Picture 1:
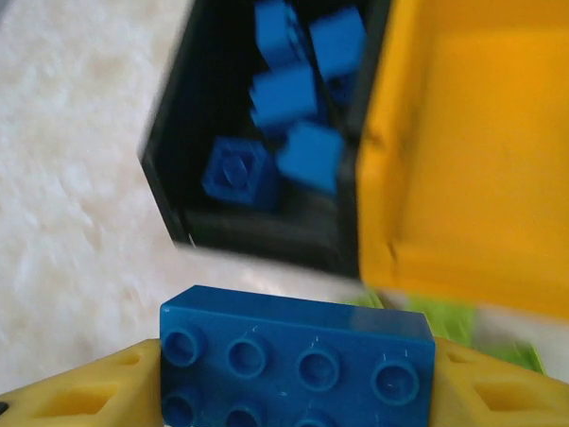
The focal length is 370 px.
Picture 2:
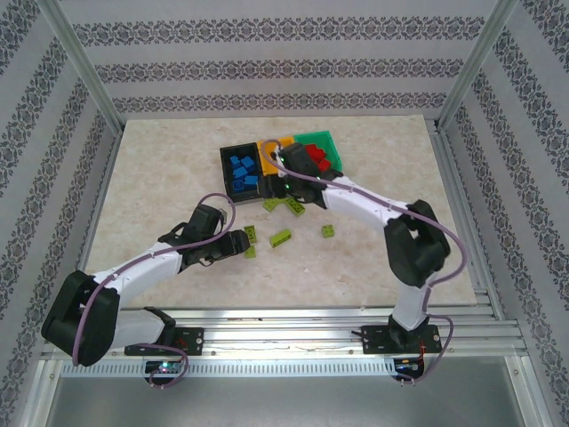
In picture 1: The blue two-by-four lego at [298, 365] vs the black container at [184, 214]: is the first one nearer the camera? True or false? true
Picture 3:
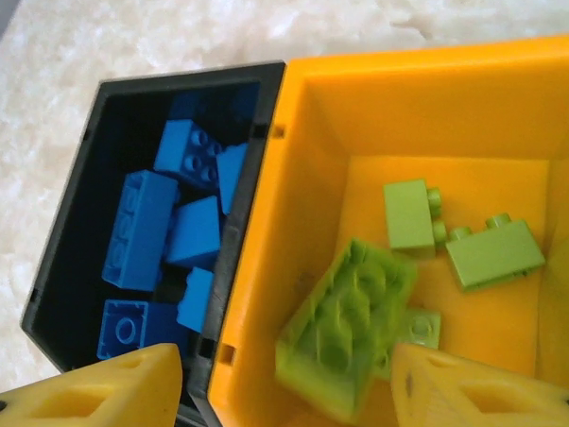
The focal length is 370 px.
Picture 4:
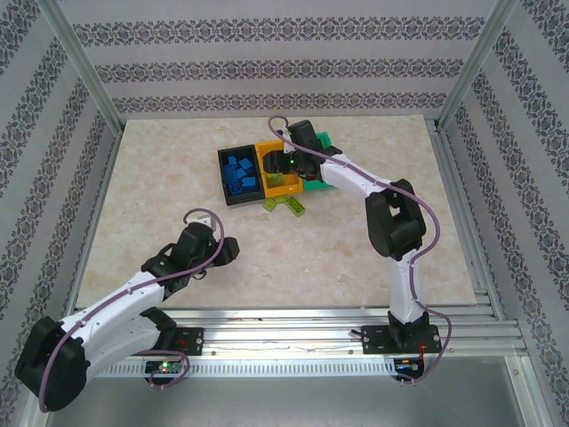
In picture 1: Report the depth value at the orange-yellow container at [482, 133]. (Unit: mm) About 213mm.
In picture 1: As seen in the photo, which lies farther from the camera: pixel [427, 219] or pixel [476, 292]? It's pixel [427, 219].
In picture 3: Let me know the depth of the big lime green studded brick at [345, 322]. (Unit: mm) The camera is 138mm from the big lime green studded brick at [345, 322].
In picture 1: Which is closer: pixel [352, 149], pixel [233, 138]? Pixel [352, 149] sits closer.
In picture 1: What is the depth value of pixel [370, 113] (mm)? Approximately 159mm.
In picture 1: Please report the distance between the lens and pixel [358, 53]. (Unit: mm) Its depth is about 221mm.
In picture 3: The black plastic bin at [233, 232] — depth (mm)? Depth: 148mm.
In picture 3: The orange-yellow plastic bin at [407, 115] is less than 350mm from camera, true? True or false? true
